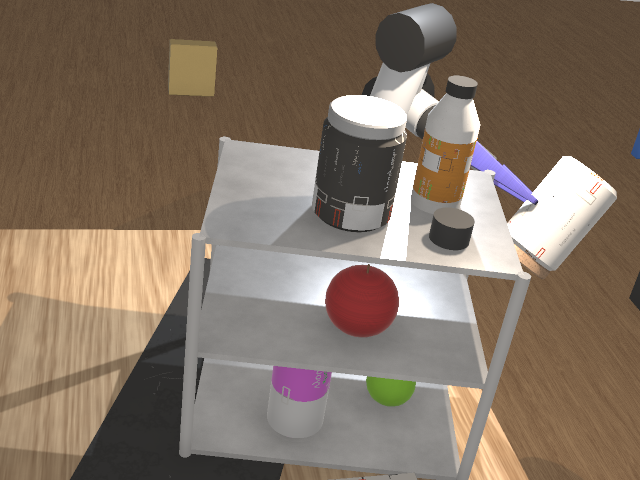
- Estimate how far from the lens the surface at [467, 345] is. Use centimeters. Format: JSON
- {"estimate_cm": 95.1}
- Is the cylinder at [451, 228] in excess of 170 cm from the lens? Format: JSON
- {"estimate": false}
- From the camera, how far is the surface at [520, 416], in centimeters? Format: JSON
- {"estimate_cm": 205.3}
